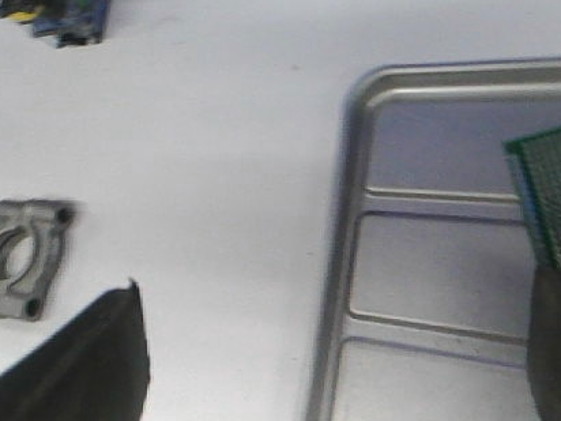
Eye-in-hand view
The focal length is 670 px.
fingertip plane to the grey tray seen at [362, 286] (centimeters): 10.4
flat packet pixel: Not in the image
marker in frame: 0
